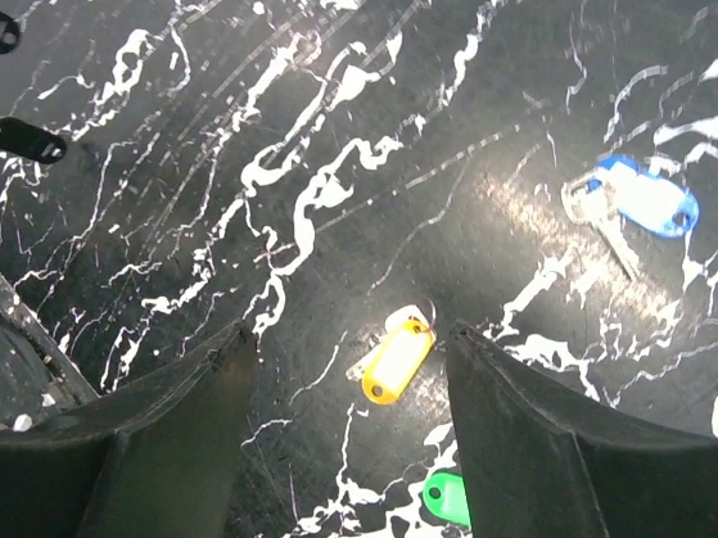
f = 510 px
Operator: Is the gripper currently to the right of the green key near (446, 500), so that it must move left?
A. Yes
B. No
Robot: B
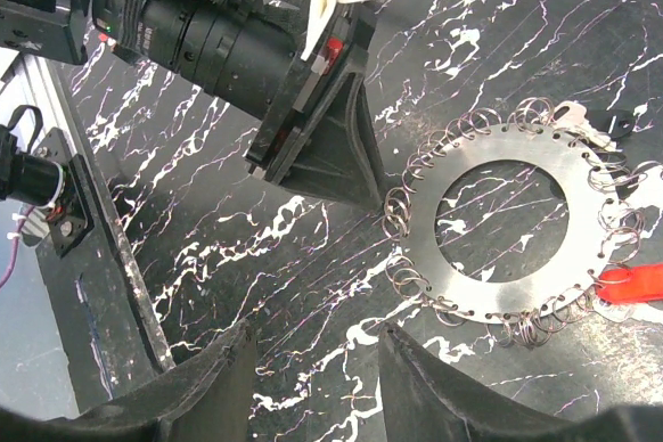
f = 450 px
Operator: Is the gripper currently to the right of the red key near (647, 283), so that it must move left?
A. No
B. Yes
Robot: A
